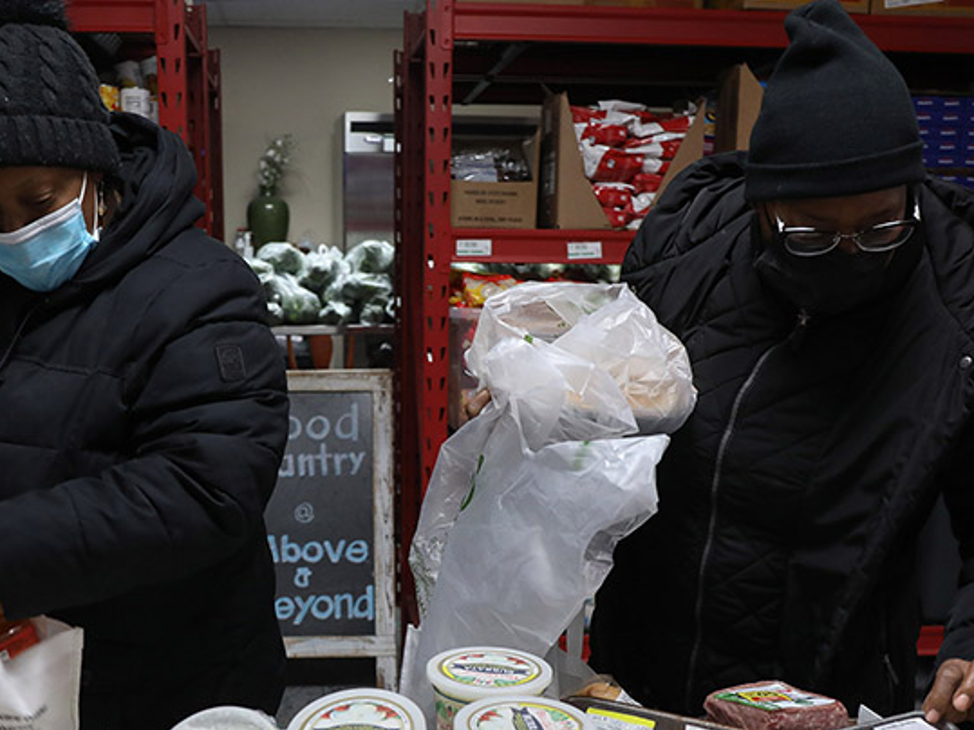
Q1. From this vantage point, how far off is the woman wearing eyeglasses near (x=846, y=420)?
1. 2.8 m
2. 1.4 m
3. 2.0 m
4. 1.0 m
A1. 2. 1.4 m

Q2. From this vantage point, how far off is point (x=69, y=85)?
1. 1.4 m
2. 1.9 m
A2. 1. 1.4 m

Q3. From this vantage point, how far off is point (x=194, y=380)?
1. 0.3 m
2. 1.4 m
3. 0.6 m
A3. 2. 1.4 m

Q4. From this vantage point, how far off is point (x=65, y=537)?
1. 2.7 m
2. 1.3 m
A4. 2. 1.3 m

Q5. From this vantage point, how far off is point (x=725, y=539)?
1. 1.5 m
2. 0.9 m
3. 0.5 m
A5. 1. 1.5 m

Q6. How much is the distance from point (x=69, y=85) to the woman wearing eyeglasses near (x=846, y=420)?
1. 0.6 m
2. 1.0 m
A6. 2. 1.0 m

